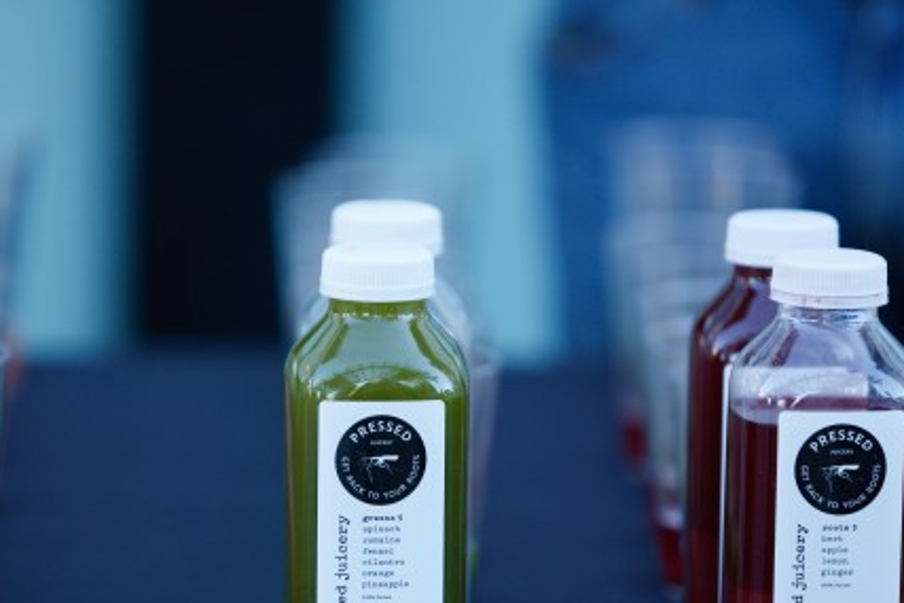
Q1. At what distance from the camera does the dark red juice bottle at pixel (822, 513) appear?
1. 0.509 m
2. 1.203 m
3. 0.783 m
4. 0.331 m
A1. 2. 1.203 m

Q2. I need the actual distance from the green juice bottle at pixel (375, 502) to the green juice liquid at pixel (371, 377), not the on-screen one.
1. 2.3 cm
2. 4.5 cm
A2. 2. 4.5 cm

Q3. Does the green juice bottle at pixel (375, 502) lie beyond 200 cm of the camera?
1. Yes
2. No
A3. 2. No

